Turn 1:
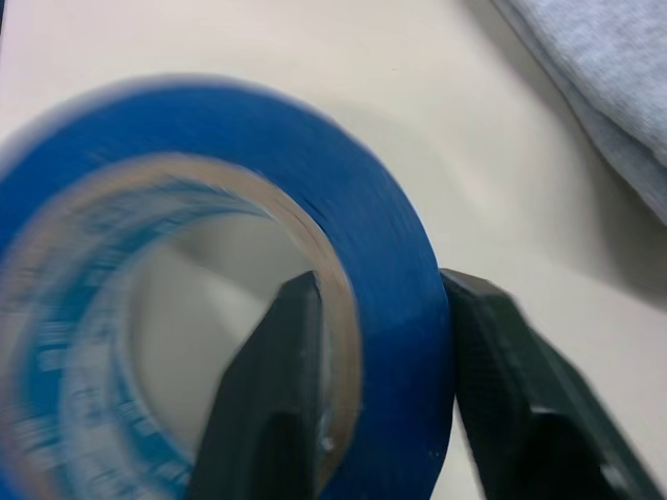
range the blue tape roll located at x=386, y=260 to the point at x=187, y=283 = 0.07 meters
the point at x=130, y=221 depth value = 0.11 meters
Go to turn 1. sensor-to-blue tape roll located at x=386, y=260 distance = 0.09 meters
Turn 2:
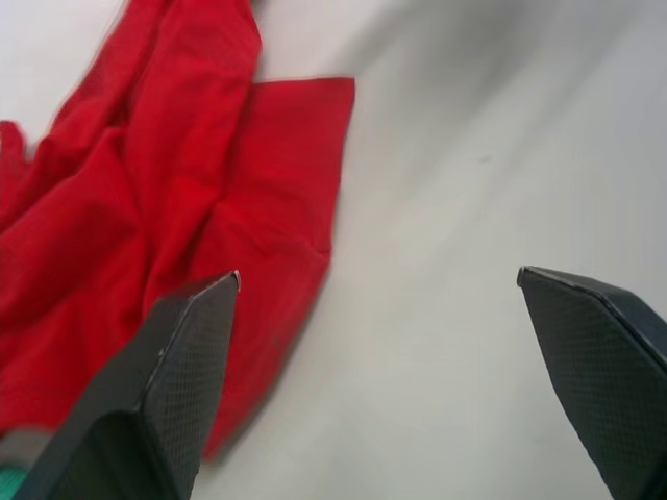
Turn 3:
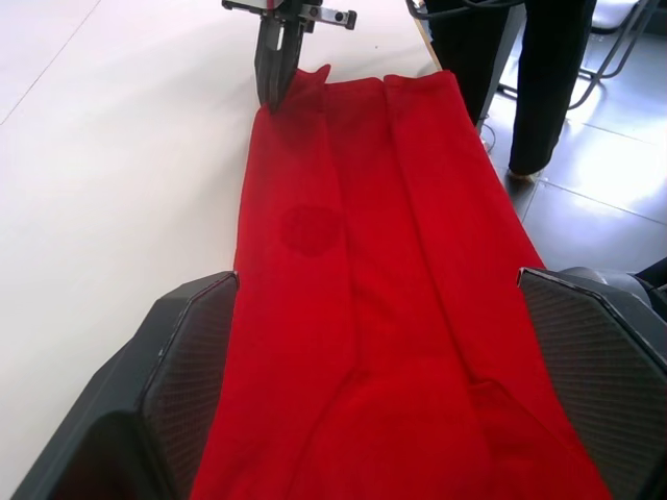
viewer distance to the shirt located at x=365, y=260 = 0.26 meters
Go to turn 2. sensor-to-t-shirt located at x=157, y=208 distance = 0.24 meters
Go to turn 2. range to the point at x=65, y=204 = 0.22 meters
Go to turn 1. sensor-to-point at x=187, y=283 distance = 0.13 meters
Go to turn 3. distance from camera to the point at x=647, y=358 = 0.06 meters
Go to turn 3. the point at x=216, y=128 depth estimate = 0.35 meters
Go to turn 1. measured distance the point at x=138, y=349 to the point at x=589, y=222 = 0.15 meters
